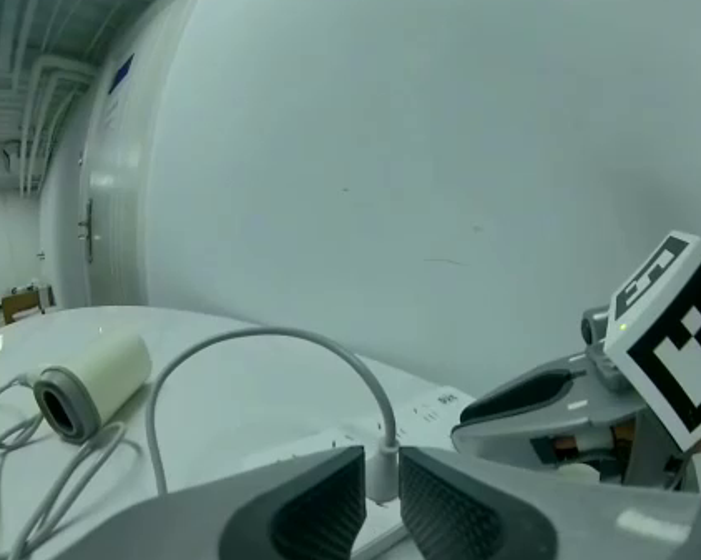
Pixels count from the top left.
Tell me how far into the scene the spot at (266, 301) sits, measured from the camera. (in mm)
~473 millimeters

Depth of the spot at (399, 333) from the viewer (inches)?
~14.3 inches

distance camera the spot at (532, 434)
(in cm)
~9.8 centimeters

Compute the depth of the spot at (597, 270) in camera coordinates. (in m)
~0.239 meters

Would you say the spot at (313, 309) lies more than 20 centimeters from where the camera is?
yes

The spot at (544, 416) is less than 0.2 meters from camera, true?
yes

